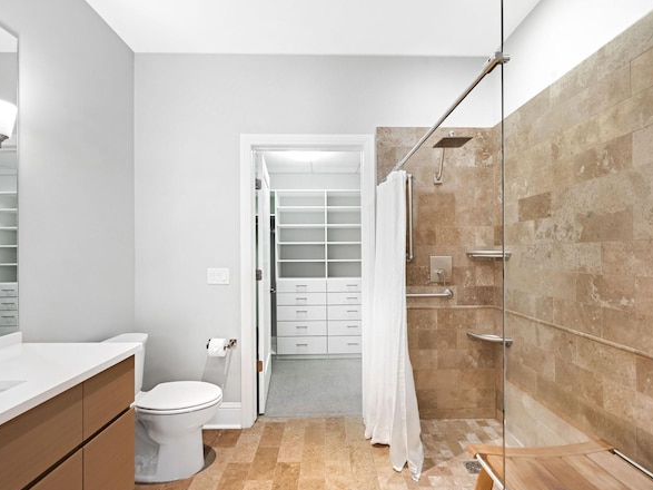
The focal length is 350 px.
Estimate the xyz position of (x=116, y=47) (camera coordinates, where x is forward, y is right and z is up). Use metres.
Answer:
(2.29, -1.36, 1.28)

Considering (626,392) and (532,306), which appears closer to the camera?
(626,392)

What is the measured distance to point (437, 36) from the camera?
2.31 meters

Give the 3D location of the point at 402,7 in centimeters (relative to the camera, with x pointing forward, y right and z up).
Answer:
(205, 44, 139)

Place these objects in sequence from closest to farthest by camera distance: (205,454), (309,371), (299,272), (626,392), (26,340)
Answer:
(626,392), (26,340), (205,454), (309,371), (299,272)

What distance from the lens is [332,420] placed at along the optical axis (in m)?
2.57

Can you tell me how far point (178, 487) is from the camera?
1.86 m

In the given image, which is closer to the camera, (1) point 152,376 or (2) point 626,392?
(2) point 626,392

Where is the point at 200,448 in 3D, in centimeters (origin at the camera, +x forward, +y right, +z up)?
(202, -73, -118)

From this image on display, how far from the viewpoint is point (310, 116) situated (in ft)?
8.30

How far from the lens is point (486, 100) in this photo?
8.21ft

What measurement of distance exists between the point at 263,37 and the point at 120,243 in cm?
166

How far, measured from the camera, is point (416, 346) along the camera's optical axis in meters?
2.52

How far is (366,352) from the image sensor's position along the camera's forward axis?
251 centimetres

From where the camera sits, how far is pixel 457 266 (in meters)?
2.47

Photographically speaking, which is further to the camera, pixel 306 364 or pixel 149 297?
pixel 306 364

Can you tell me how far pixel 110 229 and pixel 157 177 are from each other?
0.51 m

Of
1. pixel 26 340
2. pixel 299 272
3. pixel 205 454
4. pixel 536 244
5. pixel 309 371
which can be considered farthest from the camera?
pixel 299 272

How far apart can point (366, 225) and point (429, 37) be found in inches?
51.9

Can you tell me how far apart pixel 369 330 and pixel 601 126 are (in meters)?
2.04

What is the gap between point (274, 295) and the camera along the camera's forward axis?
4466 mm

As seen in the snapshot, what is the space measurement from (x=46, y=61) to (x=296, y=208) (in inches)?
118

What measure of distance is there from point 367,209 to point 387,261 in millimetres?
510
